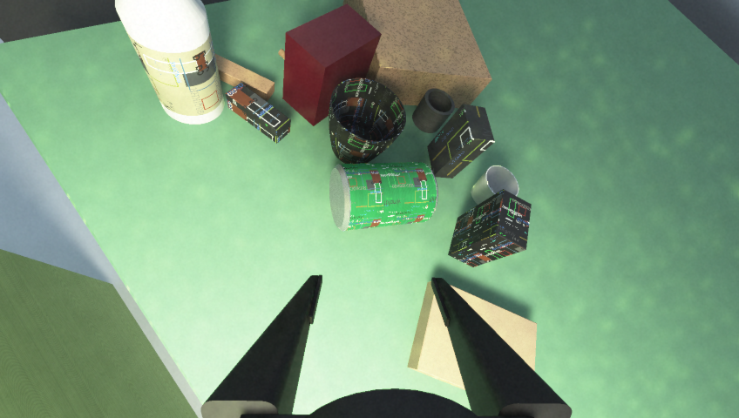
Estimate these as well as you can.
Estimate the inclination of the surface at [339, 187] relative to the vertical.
1°

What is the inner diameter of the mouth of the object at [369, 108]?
87 mm

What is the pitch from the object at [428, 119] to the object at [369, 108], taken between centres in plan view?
140 mm

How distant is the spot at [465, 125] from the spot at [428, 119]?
88 mm

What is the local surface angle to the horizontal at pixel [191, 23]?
58°

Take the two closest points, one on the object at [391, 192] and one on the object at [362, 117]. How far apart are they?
12 mm

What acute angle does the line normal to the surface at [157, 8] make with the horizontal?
32°

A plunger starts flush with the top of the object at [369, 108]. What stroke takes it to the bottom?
70 mm

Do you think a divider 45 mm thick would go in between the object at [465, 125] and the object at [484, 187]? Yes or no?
No

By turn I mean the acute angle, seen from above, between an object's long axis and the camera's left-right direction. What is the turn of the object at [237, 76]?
19°

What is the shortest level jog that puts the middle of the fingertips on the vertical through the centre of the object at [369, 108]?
208 mm

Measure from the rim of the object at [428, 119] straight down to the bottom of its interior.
35 mm

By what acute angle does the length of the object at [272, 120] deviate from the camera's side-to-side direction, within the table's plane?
33°

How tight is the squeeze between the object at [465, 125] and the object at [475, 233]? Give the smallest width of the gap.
62 mm

